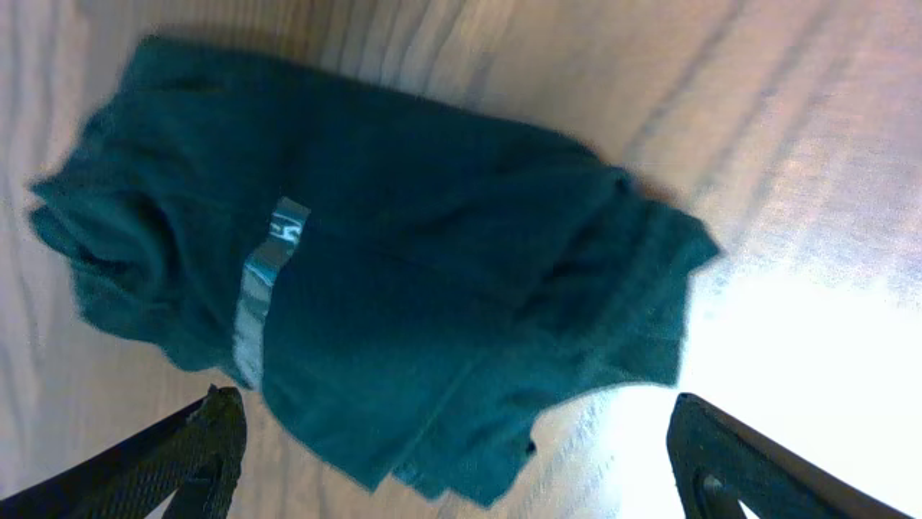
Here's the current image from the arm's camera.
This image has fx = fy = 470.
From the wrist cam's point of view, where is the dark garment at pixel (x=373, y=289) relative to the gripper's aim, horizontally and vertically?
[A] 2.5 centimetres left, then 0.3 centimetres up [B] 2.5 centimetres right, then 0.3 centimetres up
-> [A]
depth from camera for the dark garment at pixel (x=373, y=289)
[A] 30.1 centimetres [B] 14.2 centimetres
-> [B]
